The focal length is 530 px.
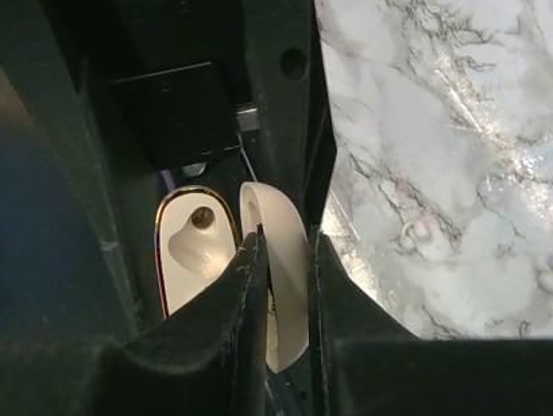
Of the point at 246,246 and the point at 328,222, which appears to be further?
the point at 328,222

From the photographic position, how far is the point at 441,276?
1.442 ft

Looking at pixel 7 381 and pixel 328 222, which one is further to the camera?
pixel 328 222

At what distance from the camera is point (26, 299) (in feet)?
2.07

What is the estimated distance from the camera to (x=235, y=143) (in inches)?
8.49

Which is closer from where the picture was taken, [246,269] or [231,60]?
[246,269]

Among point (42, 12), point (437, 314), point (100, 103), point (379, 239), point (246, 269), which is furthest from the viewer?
point (379, 239)

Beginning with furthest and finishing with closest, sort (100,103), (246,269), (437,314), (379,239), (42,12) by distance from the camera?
(379,239) > (437,314) > (100,103) > (42,12) > (246,269)

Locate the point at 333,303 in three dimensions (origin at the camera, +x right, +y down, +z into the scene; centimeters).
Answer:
(1.0, 1.6, 9.3)

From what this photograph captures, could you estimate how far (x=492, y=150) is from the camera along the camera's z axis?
1.436 ft

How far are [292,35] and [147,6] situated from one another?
0.05 metres

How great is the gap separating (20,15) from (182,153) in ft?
0.27

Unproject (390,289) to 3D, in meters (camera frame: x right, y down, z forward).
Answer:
(0.099, 0.070, 0.457)

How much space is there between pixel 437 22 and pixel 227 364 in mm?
478

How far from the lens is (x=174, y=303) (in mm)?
150

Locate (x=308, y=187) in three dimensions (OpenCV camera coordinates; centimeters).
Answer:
(1.1, -0.7, 17.5)

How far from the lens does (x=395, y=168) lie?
1.550 ft

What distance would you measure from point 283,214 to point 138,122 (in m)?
0.09

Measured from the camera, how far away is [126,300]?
170 mm

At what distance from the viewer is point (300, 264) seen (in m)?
0.14

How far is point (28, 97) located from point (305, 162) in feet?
0.28

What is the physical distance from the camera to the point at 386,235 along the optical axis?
1.528ft

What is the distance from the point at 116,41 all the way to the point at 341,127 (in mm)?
351
